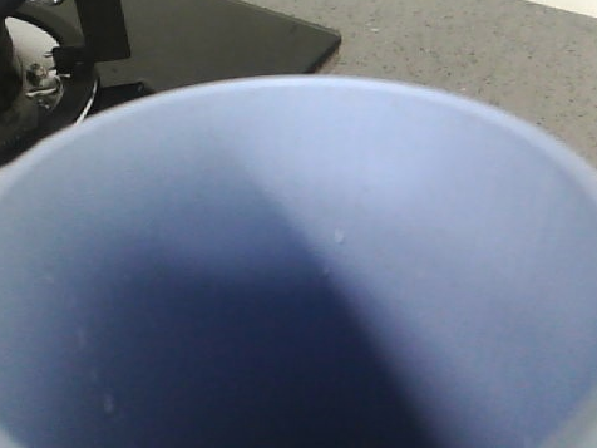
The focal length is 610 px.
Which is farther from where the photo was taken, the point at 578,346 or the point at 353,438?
the point at 353,438

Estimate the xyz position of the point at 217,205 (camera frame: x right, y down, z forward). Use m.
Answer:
(-0.015, -0.003, 0.111)

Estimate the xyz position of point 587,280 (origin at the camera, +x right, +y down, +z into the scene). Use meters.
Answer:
(0.037, 0.007, 0.079)

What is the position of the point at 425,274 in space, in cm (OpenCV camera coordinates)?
(2.3, 0.9, 10.9)

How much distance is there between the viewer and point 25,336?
0.278ft

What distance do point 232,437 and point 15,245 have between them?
2.64 inches

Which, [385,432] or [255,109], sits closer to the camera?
[255,109]

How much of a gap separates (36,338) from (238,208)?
0.04 metres

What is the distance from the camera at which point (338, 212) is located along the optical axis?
0.11 m

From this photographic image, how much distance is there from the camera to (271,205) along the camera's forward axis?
11.4 cm

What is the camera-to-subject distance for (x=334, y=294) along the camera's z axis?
12.0 cm

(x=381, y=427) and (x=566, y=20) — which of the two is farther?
(x=566, y=20)

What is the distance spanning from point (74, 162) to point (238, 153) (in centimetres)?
2.8

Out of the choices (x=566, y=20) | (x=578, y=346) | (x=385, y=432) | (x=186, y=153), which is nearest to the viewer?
(x=578, y=346)

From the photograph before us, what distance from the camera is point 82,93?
0.961 ft

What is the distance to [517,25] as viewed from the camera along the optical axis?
365 mm

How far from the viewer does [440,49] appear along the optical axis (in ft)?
1.14

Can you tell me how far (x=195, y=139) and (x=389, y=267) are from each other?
4.2 centimetres

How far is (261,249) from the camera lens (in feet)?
0.38

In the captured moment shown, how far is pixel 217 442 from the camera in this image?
12.9 centimetres

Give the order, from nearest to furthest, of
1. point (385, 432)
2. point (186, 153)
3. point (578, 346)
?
point (578, 346) < point (186, 153) < point (385, 432)

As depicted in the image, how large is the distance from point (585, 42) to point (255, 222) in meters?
0.31

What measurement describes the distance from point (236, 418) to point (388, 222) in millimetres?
54
